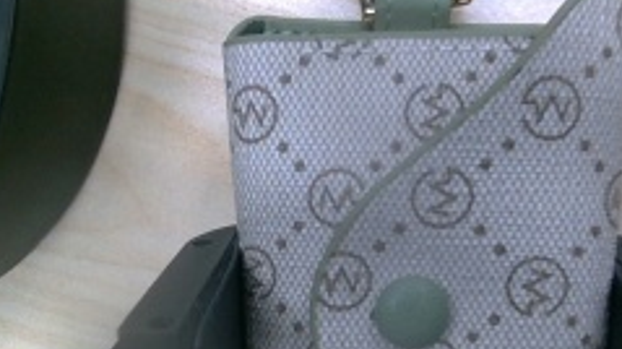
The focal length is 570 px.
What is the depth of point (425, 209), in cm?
6.7
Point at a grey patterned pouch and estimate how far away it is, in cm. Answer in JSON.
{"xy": [430, 141], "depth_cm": 6.7}
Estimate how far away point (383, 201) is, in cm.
6.7
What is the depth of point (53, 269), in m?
0.124
